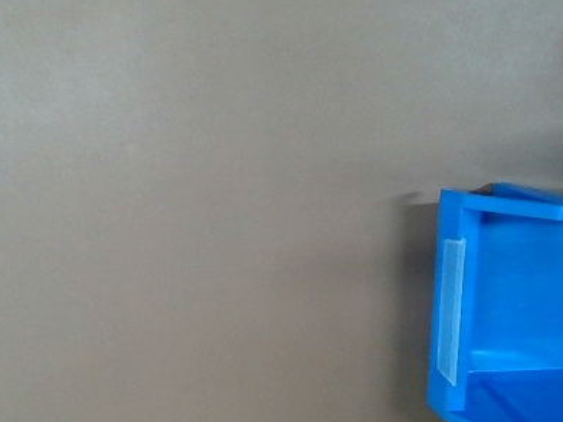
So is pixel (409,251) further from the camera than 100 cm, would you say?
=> no
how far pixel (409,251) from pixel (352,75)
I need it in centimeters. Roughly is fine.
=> roughly 20 cm
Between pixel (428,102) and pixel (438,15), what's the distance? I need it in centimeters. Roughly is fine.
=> roughly 8 cm
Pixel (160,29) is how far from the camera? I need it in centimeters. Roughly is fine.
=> roughly 57 cm
